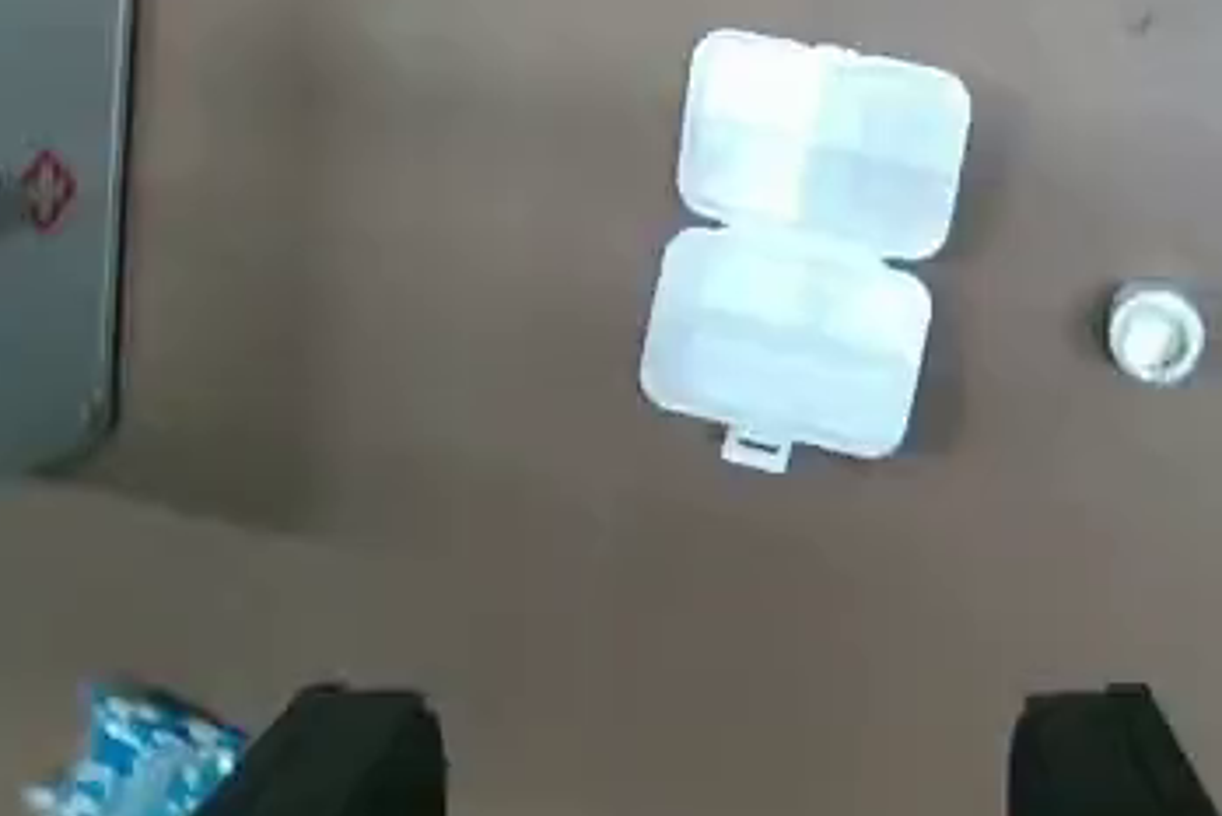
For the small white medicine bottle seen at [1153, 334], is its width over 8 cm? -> no
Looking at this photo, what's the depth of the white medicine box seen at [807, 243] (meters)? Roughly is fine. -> 0.54 m, roughly.
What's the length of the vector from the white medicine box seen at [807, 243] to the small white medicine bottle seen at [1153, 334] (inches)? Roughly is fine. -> 5 in
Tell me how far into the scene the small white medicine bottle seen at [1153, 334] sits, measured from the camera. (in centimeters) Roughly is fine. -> Approximately 49 cm.
